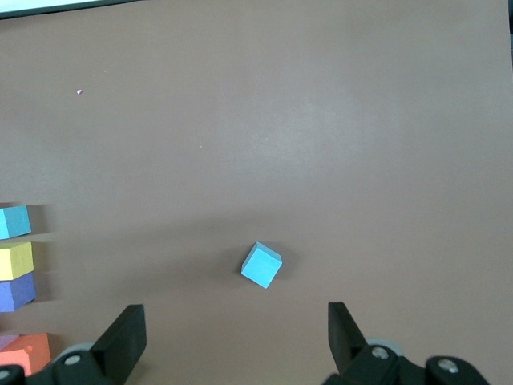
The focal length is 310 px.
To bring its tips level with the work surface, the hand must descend 492 millimeters.
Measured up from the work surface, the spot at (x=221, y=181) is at 0 millimeters.
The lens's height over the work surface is 651 millimeters.
